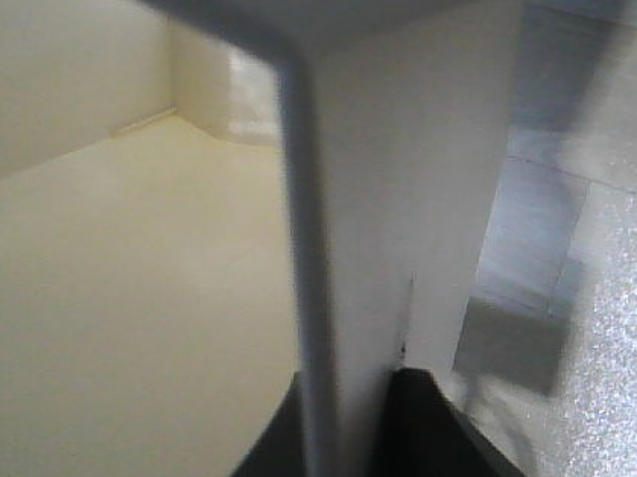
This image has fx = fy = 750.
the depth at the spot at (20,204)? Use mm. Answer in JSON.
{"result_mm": 422}
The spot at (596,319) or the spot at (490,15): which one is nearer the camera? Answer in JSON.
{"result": "spot at (490,15)"}
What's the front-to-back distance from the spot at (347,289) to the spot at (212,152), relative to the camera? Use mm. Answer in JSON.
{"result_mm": 445}
